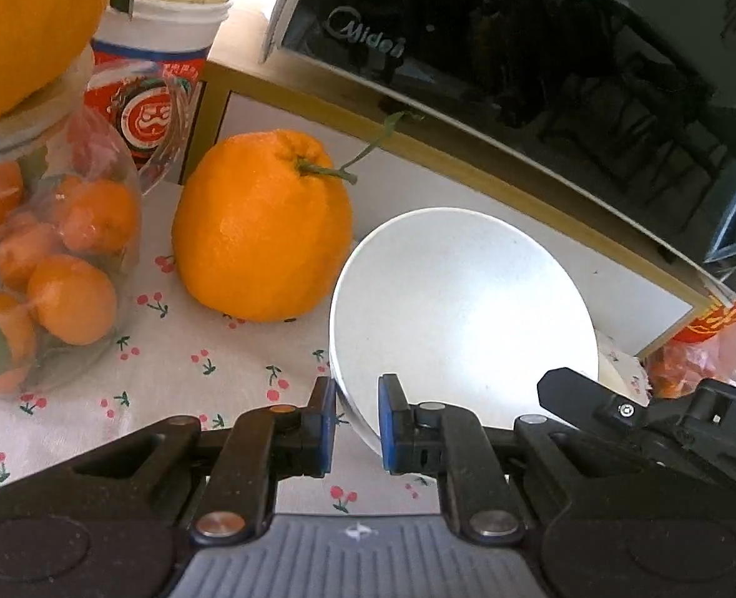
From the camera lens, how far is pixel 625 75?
205 mm

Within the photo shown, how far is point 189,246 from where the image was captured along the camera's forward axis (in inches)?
8.10

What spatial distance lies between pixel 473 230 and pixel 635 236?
0.881ft

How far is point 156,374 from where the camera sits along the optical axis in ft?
0.661

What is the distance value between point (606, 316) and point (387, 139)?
274 millimetres

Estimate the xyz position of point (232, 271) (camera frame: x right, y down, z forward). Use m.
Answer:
(-0.061, -0.012, 0.201)

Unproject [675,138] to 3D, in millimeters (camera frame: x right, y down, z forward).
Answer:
(193, -98, 230)

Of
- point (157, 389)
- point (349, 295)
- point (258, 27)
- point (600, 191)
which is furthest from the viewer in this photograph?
point (258, 27)

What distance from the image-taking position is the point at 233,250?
0.644 feet

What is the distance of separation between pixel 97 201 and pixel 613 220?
382 mm

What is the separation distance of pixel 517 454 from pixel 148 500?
7.0cm

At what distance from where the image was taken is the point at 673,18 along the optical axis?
0.176 meters

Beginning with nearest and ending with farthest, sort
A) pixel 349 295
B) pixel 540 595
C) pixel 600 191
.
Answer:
pixel 540 595
pixel 349 295
pixel 600 191

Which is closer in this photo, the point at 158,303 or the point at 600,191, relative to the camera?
the point at 158,303

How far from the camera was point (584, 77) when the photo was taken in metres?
0.208

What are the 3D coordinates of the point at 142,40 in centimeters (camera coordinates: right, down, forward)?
(-10.3, -11.7, 16.9)

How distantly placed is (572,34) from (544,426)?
0.200 meters

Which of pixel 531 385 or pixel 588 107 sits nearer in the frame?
pixel 531 385

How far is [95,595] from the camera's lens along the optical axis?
4.1 cm

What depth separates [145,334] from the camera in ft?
0.687

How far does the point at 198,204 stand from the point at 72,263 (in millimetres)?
65

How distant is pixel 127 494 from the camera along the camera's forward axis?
2.42 inches

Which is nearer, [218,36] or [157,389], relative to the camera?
[157,389]
